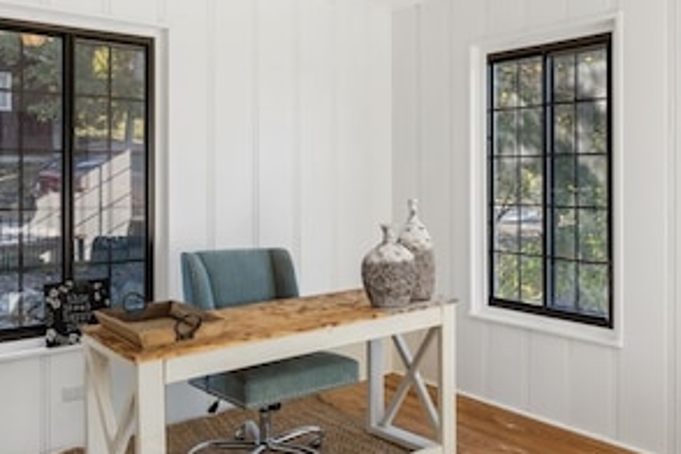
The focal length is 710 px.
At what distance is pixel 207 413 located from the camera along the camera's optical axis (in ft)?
13.4

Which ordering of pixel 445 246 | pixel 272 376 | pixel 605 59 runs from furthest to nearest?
1. pixel 445 246
2. pixel 605 59
3. pixel 272 376

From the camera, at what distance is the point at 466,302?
14.6 feet

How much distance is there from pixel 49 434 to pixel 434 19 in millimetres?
3254

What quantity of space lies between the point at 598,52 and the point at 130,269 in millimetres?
2791

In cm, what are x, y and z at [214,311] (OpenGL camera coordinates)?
(-54, -36, -312)

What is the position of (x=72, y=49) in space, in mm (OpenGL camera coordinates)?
(-1360, 913, -3626)

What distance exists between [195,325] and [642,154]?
230cm

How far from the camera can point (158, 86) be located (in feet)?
12.7

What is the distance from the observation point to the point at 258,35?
4.19 m

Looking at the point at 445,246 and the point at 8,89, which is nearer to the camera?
the point at 8,89

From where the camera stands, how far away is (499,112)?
4306mm

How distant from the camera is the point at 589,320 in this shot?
3828 mm

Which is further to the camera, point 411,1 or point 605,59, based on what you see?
point 411,1

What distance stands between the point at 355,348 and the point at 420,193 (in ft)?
3.64

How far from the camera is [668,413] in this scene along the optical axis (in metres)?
3.41

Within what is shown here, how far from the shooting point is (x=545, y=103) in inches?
158

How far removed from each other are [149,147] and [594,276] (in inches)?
99.7

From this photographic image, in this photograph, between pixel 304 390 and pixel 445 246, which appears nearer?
pixel 304 390

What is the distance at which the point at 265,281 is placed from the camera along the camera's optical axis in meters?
3.71

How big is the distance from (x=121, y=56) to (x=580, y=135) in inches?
99.9

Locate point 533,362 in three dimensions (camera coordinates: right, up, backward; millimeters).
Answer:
(1106, -760, -4038)

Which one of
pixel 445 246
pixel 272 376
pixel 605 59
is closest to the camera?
pixel 272 376
